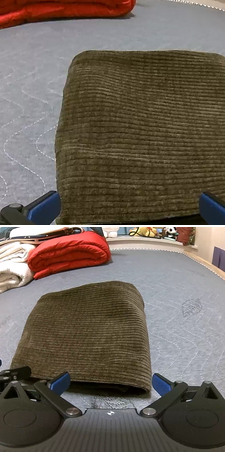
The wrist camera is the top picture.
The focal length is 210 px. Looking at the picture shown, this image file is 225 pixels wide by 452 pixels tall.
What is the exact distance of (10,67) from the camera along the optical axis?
1.606ft

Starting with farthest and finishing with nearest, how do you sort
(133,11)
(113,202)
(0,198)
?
(133,11), (0,198), (113,202)

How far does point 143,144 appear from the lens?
0.720ft

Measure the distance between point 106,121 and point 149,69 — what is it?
11.0cm

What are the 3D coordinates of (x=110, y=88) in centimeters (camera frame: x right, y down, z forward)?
(-0.3, -3.1, 27.0)

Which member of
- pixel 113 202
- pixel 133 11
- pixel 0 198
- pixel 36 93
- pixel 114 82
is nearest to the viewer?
pixel 113 202

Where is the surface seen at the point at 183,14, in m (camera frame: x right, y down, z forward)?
(0.370, -0.550, 1.035)

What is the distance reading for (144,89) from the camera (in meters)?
0.281

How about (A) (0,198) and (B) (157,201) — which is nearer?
(B) (157,201)

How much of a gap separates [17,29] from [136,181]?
2.629 ft

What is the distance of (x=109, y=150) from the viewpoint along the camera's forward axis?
8.33 inches

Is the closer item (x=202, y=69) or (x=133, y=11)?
(x=202, y=69)

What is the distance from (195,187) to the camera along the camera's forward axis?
0.605 ft

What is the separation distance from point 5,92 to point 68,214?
32.0 cm

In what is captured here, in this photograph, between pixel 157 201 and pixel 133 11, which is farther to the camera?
pixel 133 11

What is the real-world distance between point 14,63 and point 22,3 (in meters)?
0.433

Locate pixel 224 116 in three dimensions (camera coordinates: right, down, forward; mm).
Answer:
(148, 1, 257)

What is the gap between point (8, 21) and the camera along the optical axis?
2.536ft

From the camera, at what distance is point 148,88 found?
284 millimetres

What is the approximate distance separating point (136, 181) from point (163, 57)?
19.0 centimetres

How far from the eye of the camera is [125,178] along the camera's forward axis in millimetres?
189

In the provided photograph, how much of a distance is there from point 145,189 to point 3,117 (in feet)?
0.900

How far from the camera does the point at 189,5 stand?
1.281m
